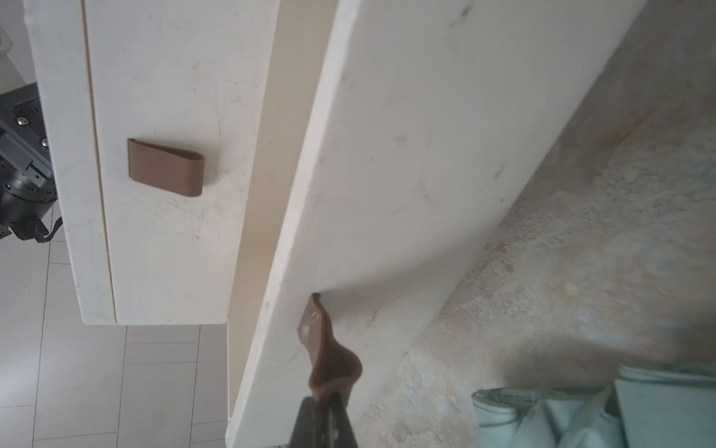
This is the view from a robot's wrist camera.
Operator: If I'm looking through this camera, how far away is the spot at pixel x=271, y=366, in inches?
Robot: approx. 4.4 inches
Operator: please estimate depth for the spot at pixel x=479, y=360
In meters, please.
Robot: approx. 0.210 meters
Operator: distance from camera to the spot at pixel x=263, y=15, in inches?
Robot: approx. 5.4 inches
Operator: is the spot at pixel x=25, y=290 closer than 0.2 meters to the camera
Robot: no
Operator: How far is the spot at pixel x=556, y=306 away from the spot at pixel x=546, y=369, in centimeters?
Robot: approx. 3.3 centimeters
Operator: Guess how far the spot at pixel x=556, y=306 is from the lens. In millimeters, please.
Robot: approx. 173 millimeters
